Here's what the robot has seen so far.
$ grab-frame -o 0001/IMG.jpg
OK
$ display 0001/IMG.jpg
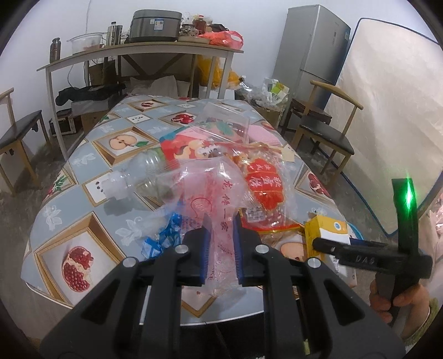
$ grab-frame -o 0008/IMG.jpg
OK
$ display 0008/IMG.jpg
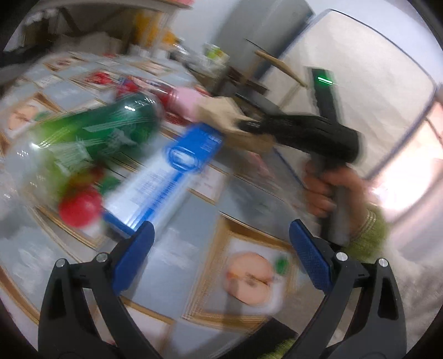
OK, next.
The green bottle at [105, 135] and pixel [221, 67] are 67.5 inches apart.
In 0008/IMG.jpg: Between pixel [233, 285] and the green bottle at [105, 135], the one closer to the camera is the green bottle at [105, 135].
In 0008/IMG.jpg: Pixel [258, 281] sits 6.5 inches from the camera.
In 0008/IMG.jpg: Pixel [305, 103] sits 52.6 inches from the camera.
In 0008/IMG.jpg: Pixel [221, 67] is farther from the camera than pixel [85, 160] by 53.3 inches.
